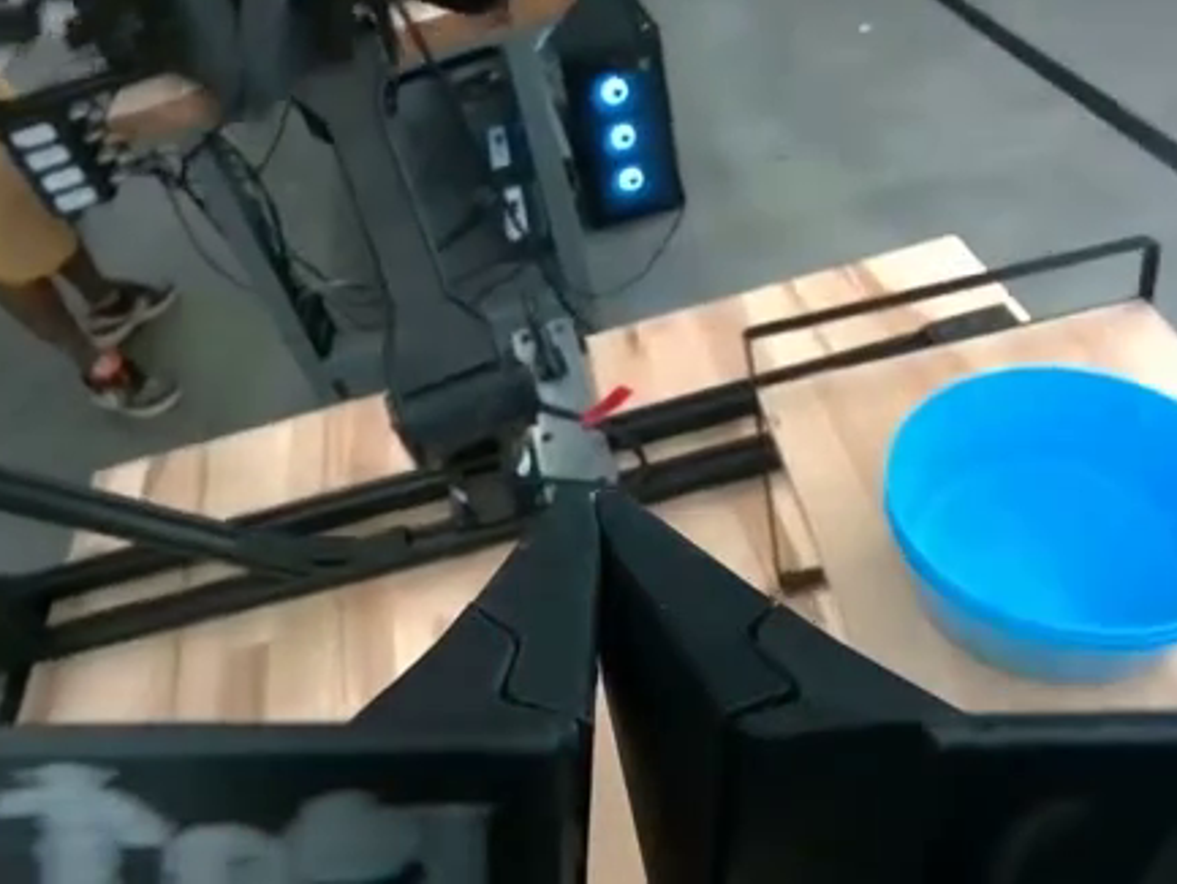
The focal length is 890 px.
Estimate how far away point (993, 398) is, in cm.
35.6
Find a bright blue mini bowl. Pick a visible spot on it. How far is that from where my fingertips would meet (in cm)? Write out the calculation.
Where the fingertips would meet: pixel (613, 544), depth ~ 10.9 cm
Bright blue mini bowl: pixel (1075, 504), depth ~ 34.3 cm
Forward = object depth - fingertip depth = 34.3 - 10.9 = 23.4 cm
Right of the fingertips ~ 20.3 cm
Down from the fingertips ~ 2.5 cm
Straight-line distance = sqrt(forward**2 + right**2 + down**2) = sqrt(23.4**2 + 20.3**2 + 2.5**2) = 31.1 cm
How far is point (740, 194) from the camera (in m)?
2.33
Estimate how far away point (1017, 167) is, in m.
2.14
